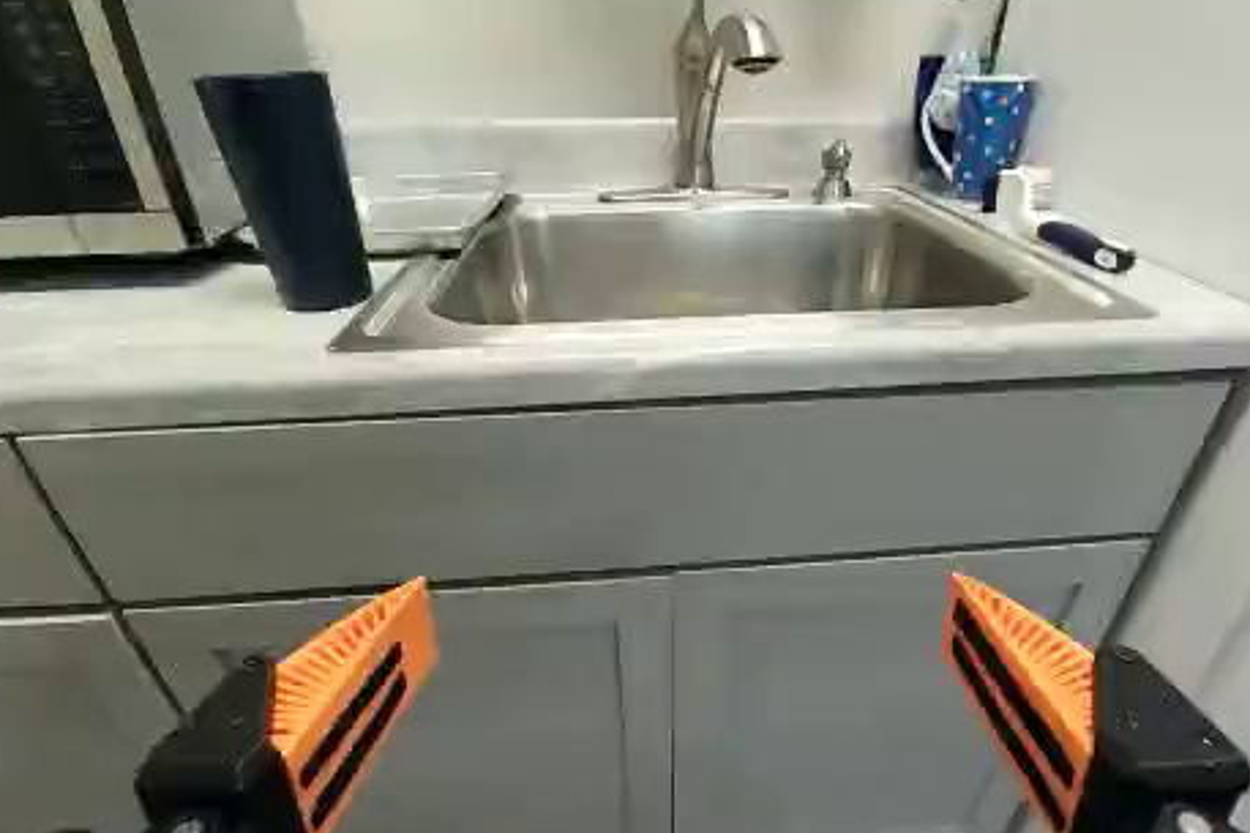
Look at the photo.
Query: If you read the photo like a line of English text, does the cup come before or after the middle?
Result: before
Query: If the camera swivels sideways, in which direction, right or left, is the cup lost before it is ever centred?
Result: right
